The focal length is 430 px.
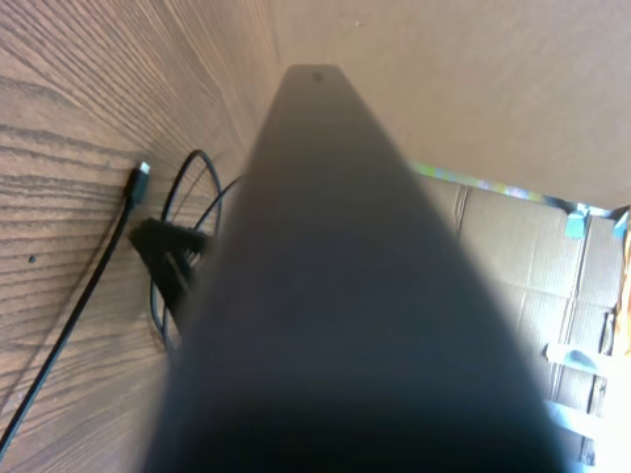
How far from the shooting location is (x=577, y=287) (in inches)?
41.31

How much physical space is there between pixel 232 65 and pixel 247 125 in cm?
12.7

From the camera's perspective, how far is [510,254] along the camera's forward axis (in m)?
1.060

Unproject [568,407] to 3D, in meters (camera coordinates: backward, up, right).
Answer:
(-1.030, -0.415, 0.611)

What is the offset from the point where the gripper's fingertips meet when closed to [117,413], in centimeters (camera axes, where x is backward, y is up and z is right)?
(-25.6, -11.3, -16.3)

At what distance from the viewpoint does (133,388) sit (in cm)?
37.1

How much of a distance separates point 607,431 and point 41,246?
4.123 feet

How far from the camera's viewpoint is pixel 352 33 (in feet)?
1.834

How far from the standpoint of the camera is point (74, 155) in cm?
21.8

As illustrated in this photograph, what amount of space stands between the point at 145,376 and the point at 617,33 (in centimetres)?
59.7

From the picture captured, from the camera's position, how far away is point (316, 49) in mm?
616

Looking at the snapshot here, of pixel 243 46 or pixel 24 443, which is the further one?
pixel 243 46

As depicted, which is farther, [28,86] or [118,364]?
[118,364]

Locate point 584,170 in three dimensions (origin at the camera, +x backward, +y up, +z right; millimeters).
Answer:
(-829, 129, 521)

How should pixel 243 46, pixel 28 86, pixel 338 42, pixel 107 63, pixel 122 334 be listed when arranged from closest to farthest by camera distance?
pixel 28 86
pixel 107 63
pixel 122 334
pixel 243 46
pixel 338 42

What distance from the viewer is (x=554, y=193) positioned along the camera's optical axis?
3.305ft

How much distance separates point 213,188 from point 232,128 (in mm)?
76

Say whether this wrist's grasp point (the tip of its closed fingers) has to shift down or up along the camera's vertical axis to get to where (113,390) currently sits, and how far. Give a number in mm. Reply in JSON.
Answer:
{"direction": "down", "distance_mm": 88}

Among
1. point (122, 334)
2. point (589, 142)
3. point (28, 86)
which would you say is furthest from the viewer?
point (589, 142)

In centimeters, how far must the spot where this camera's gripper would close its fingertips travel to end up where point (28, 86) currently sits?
17.5

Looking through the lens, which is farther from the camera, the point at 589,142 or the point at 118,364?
the point at 589,142

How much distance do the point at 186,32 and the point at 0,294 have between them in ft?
0.736

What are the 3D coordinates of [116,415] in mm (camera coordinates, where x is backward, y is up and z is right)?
(-348, -148, -165)

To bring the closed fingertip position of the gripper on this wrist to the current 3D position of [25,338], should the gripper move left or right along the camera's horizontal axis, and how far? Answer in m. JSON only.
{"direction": "left", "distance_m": 0.144}

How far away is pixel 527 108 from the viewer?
0.650 m

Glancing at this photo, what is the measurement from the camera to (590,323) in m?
1.042

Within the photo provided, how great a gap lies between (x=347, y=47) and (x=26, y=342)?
1.752 ft
